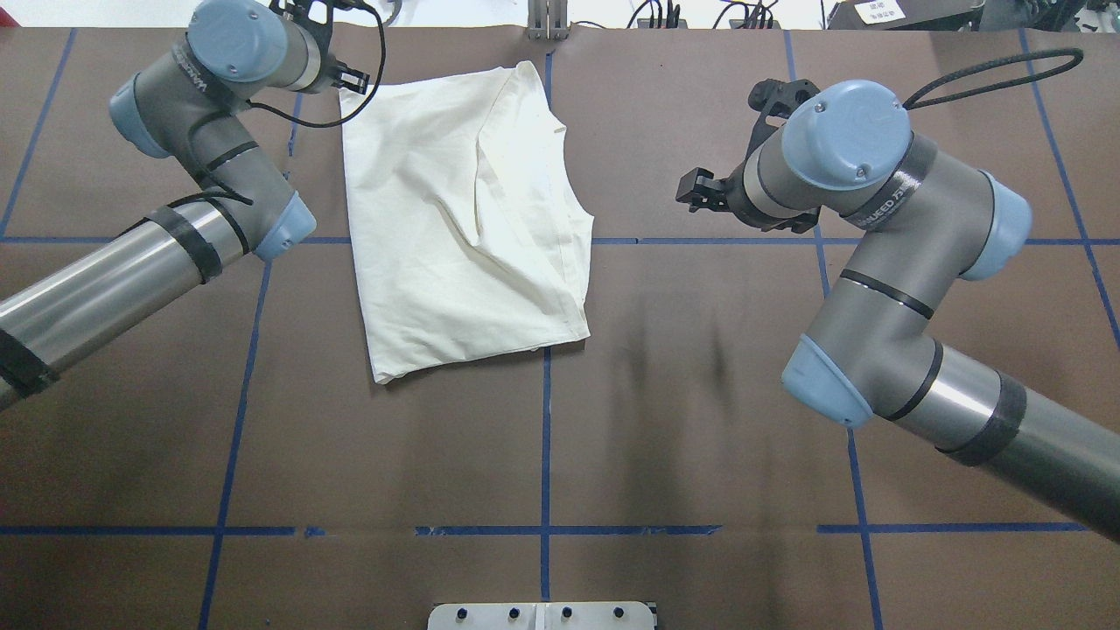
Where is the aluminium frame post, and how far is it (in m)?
(547, 19), 0.990 m
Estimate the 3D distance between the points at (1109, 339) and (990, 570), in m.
0.39
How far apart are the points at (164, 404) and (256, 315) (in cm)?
16.0
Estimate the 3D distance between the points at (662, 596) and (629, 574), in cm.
4.6
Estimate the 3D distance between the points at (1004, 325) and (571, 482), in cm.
64.2
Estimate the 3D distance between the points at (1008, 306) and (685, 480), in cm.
52.8
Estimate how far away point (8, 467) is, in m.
0.77
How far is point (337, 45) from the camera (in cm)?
101.6
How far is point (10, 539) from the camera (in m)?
0.74
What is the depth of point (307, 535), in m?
0.75
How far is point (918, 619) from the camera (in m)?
0.73
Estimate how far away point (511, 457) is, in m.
0.79
